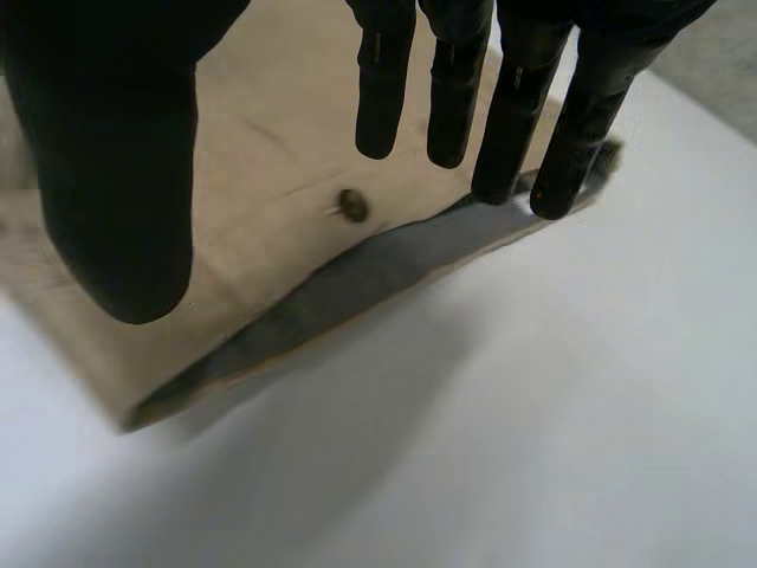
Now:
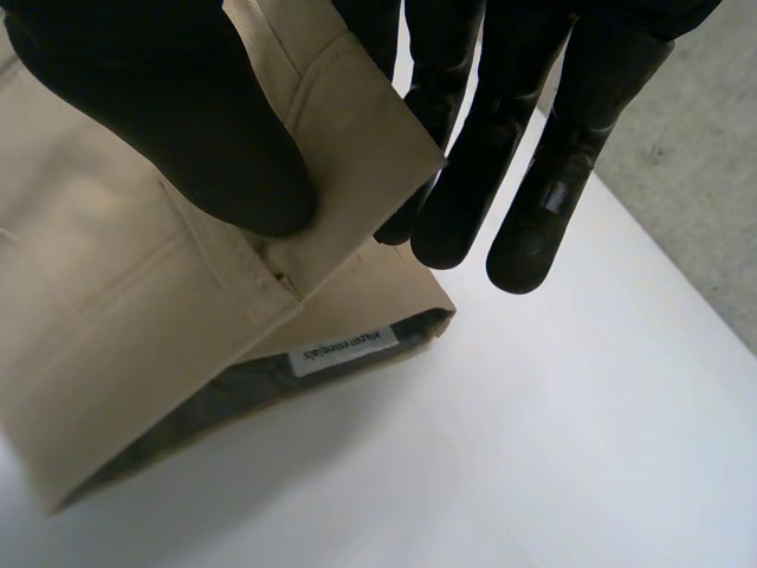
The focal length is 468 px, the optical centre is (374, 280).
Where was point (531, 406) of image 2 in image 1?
[717, 339]
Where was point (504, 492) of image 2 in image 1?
[722, 428]
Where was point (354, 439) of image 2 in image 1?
[566, 394]
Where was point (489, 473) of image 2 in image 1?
[701, 411]
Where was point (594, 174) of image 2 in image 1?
[687, 99]
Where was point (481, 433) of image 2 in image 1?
[680, 372]
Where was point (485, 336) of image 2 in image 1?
[648, 277]
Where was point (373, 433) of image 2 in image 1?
[581, 386]
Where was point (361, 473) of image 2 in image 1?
[584, 426]
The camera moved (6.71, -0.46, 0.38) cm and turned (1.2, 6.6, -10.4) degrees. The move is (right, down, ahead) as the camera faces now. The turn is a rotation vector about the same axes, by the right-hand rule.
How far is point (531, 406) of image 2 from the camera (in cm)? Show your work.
Match in image 1: (717, 339)
Lens distortion: small
With the camera's turn undone = (717, 339) rotated by (-1.2, -6.6, 10.4) degrees = (626, 397)
Disparity in x = 626 - 531 = 95 px
Pixels from centre = 626 - 374 = 252 px
Depth = (focal length × move right - pixels from centre × move ahead) / disparity = (468 × 6.71 - 252 × 0.38) / 95 = (3140.28 - 95.76) / 95 = 3044.52 / 95 = 32.0 cm
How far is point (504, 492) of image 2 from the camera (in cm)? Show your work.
Match in image 1: (722, 428)
Lens distortion: small
With the camera's turn undone = (722, 428) rotated by (-1.2, -6.6, 10.4) degrees = (617, 480)
Disparity in x = 617 - 504 = 113 px
Pixels from centre = 617 - 374 = 243 px
Depth = (focal length × move right - pixels from centre × move ahead) / disparity = (468 × 6.71 - 243 × 0.38) / 113 = (3140.28 - 92.34) / 113 = 3047.94 / 113 = 27.0 cm
